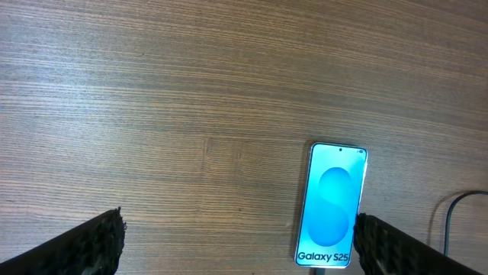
Where does the phone at pixel (331, 205) sit laterally compared with the fingertips? Roughly is fine.
Answer:
10 centimetres to the right
Along the approach direction, how far is the phone at pixel (331, 205) past the fingertips? Roughly is fine.
Answer:
About 15 centimetres
